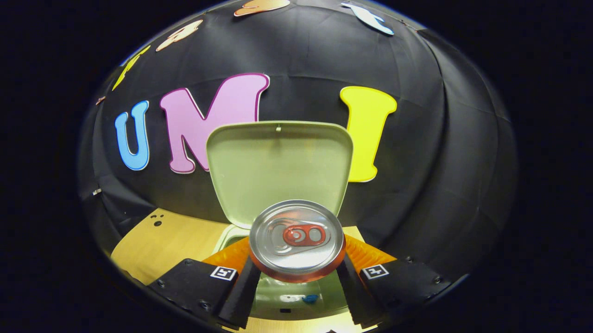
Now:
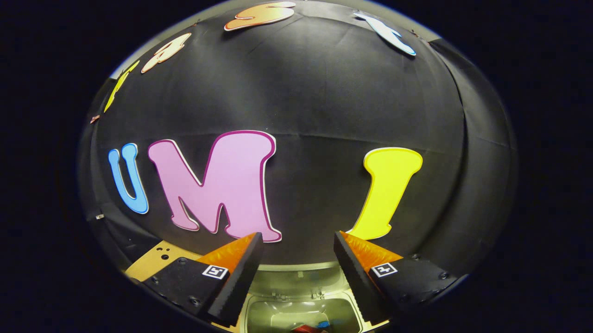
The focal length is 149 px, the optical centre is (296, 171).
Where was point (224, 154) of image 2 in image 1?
[228, 91]
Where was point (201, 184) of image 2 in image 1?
[204, 118]
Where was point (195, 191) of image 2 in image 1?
[198, 125]
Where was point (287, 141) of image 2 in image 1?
[279, 80]
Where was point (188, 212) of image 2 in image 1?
[187, 151]
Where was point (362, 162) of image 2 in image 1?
[339, 94]
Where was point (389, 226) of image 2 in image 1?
[375, 168]
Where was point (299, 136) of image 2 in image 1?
[288, 77]
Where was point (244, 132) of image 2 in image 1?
[246, 74]
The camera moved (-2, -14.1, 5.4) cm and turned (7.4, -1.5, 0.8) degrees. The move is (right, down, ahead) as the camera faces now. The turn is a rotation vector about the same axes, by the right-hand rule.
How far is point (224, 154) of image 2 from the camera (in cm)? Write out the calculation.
In image 1: (228, 91)
Lens distortion: too large to triangulate
Estimated depth ~ 25.8 cm
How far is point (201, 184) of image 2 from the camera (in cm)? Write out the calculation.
In image 1: (204, 118)
Lens distortion: too large to triangulate
Estimated depth ~ 27.7 cm
